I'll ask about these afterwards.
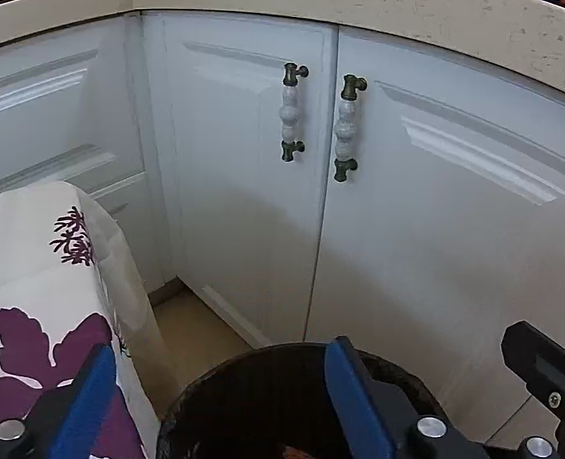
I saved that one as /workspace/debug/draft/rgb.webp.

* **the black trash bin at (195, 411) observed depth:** 34.7 centimetres.
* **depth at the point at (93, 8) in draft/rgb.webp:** 50.3 centimetres.
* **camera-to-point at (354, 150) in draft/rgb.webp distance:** 42.7 centimetres.
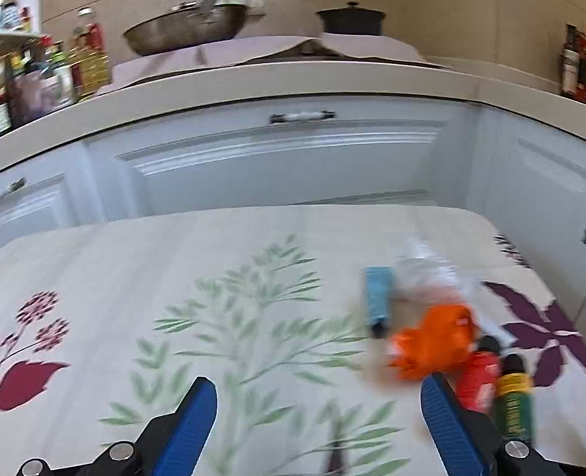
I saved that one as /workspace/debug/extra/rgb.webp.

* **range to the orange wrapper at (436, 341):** 17.1 centimetres.
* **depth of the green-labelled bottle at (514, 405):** 13.7 centimetres.
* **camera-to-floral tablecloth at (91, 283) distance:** 30.6 centimetres.
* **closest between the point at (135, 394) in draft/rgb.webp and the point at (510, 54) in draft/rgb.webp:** The point at (135, 394) in draft/rgb.webp.
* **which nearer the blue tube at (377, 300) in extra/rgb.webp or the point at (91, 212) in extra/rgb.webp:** The blue tube at (377, 300) in extra/rgb.webp.
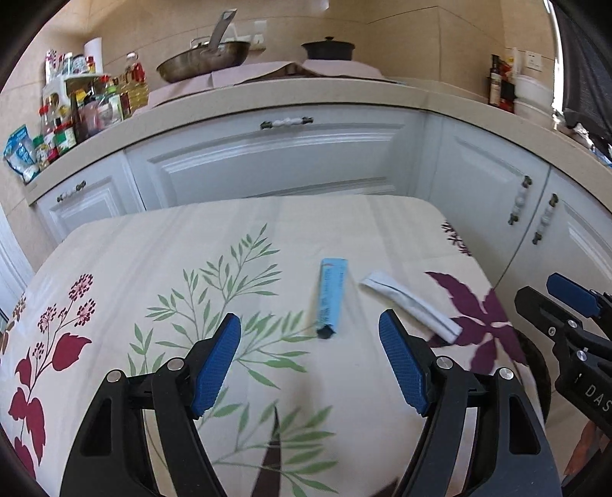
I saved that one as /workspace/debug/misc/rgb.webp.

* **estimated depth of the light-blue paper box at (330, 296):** 18.1 centimetres.
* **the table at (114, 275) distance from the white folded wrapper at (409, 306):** 33.1 centimetres.
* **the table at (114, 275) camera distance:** 22.2 centimetres.
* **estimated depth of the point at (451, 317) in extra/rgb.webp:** 17.6 centimetres.
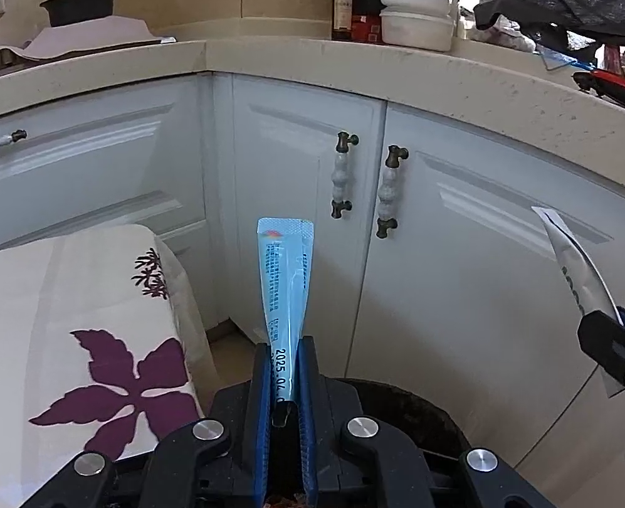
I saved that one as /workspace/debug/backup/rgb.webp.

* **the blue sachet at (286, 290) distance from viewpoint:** 13.2 centimetres.
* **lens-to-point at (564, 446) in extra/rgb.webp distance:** 12.2 centimetres.
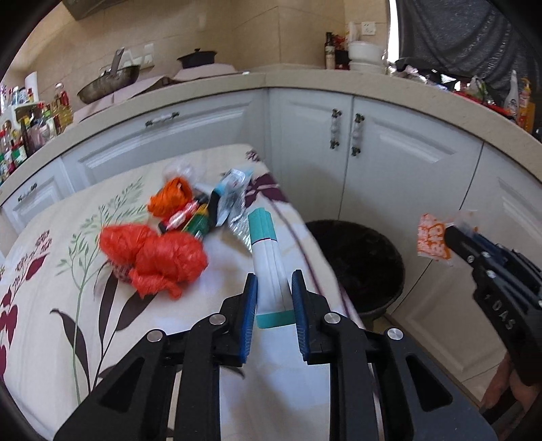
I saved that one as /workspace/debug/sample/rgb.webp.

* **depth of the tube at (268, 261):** 13.1 centimetres.
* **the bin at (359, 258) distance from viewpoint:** 49.5 centimetres.
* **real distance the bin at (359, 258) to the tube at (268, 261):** 43.0 centimetres.
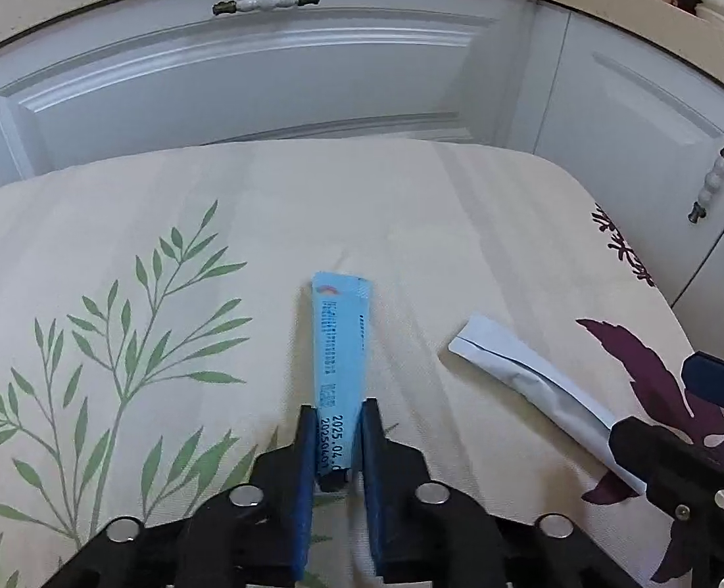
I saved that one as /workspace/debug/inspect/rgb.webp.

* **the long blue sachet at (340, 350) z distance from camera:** 13.3 centimetres.
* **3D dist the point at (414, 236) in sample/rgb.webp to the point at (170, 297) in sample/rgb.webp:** 53.9 centimetres.
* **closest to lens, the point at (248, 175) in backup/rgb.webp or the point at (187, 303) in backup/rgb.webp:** The point at (187, 303) in backup/rgb.webp.
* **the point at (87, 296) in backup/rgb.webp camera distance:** 26.9 centimetres.
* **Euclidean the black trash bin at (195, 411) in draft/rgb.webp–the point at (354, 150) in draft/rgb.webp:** 31.6 centimetres.
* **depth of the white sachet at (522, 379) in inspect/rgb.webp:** 13.0 centimetres.
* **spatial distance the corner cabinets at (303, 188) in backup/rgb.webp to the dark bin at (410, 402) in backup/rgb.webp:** 34.5 centimetres.
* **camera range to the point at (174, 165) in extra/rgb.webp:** 58.1 centimetres.
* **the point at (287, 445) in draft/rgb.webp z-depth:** 41.2 centimetres.
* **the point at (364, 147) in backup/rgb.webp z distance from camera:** 46.5 centimetres.
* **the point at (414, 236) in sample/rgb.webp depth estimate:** 44.8 centimetres.
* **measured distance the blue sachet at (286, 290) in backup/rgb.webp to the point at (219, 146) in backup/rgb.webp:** 65.8 centimetres.
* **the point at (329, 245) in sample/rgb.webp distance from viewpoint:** 50.9 centimetres.
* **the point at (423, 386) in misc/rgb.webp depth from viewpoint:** 6.5 centimetres.
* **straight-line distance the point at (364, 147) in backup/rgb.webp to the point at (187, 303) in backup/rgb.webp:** 30.9 centimetres.
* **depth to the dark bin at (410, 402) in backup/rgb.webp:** 41.7 centimetres.
